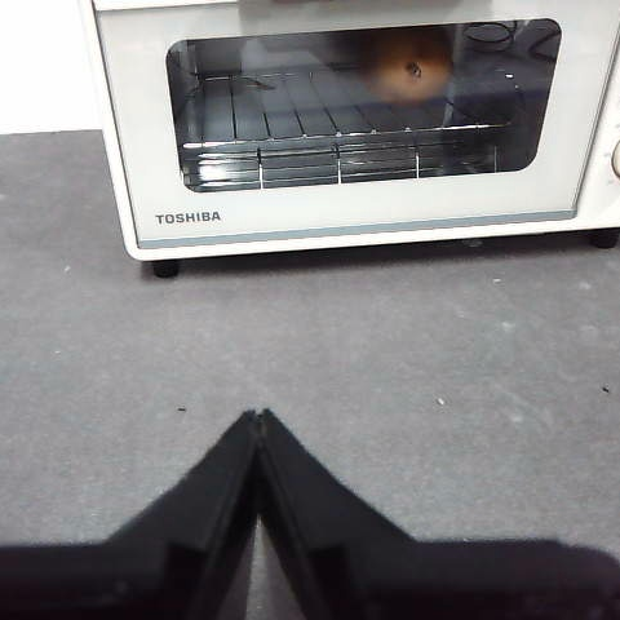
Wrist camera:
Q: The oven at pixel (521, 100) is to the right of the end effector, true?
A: Yes.
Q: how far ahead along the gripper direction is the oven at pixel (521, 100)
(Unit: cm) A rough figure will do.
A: About 26cm.
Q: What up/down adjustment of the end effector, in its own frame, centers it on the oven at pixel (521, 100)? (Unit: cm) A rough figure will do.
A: 7cm up.
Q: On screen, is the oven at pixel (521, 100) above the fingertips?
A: Yes.
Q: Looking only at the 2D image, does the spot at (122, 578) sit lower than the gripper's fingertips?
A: Yes.
